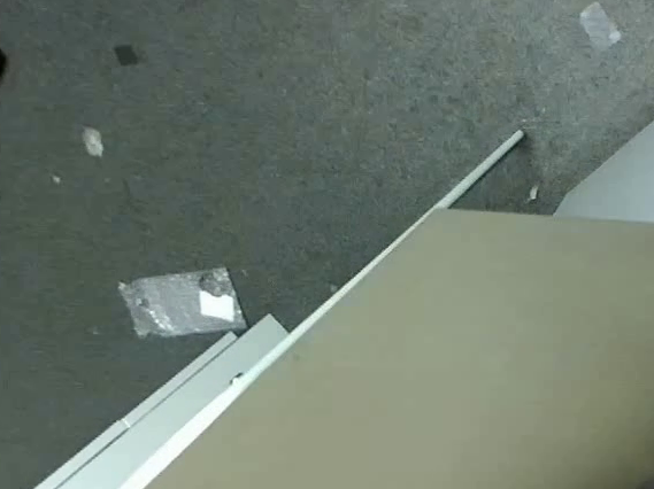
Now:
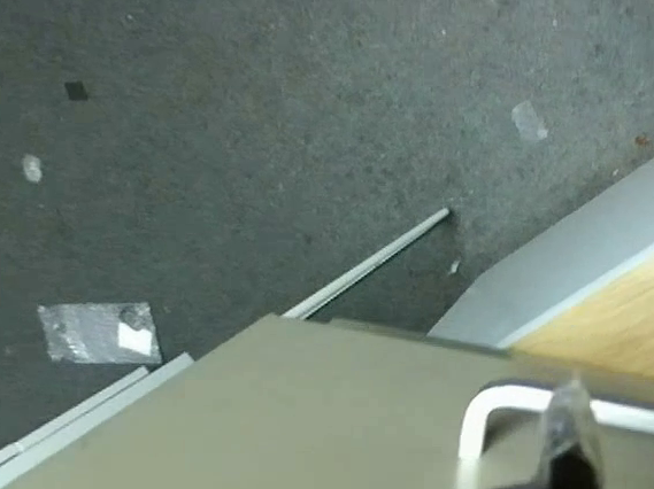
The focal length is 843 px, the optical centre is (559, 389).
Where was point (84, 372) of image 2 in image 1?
[172, 345]
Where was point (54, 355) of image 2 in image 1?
[141, 331]
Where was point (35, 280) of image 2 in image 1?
[111, 257]
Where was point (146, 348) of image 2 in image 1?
[229, 314]
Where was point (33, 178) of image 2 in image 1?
[96, 152]
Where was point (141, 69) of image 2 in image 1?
[189, 22]
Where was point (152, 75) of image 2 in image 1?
[200, 27]
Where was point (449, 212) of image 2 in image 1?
[523, 135]
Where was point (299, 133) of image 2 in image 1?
[357, 70]
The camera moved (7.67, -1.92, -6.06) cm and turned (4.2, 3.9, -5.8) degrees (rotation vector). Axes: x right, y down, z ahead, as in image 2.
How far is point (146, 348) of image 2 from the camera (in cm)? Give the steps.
Same point in image 1: (229, 314)
Lens distortion: small
With the camera's turn undone = (229, 314) rotated by (-4.2, -3.9, 5.8) degrees = (169, 338)
Parallax in x = 169 - 146 = 23 px
Pixels from centre = 169 - 559 = -390 px
Depth = (focal length * move right - pixels from centre * move ahead) / parallax = (843 * 7.67 - (-390) * (-6.06)) / 23 = (6465.81 - 2363.4) / 23 = 4102.41 / 23 = 178.4 cm
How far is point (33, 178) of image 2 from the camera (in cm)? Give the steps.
Same point in image 1: (96, 152)
Lens distortion: small
With the camera's turn undone = (96, 152) rotated by (-4.2, -3.9, 5.8) degrees = (53, 160)
Parallax in x = 53 - 33 = 20 px
Pixels from centre = 53 - 559 = -506 px
Depth = (focal length * move right - pixels from centre * move ahead) / parallax = (843 * 7.67 - (-506) * (-6.06)) / 20 = (6465.81 - 3066.36) / 20 = 3399.45 / 20 = 170.0 cm
